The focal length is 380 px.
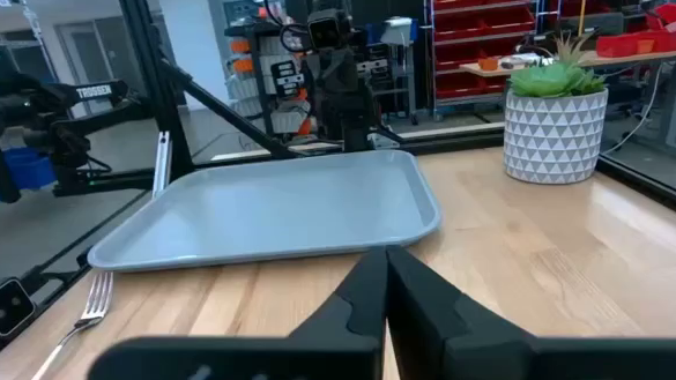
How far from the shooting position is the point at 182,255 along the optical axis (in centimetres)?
43.3

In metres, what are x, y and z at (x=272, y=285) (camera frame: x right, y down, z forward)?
(-0.069, 0.100, 0.392)

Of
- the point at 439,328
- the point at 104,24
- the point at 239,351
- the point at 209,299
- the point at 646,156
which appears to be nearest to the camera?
the point at 239,351

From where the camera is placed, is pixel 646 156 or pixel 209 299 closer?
pixel 209 299

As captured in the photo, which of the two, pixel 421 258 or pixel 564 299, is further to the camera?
pixel 421 258

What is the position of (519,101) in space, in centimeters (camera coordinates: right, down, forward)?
(25.3, -12.4, 51.8)

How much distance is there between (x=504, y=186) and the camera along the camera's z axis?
548 mm

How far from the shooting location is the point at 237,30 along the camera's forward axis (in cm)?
264.3

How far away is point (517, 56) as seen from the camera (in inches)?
99.45

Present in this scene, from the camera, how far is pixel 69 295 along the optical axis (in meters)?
0.42

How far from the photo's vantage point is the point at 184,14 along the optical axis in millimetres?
4581

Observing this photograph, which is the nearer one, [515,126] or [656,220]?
[656,220]

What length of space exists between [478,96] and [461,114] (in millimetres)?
270

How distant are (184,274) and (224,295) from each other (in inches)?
3.13

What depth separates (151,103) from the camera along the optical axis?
70.6cm

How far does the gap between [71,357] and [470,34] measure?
4.37m

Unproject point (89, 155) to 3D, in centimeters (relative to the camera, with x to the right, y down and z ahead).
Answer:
(-53.3, -7.4, 81.4)

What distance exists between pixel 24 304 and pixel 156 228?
20.0cm

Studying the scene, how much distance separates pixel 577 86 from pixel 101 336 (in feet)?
2.03

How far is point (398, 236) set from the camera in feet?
1.37

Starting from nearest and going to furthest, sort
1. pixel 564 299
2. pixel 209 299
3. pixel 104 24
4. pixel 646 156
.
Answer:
1. pixel 564 299
2. pixel 209 299
3. pixel 646 156
4. pixel 104 24

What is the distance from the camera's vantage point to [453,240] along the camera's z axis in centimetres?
42.9

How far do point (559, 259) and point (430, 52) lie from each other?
160.36 inches
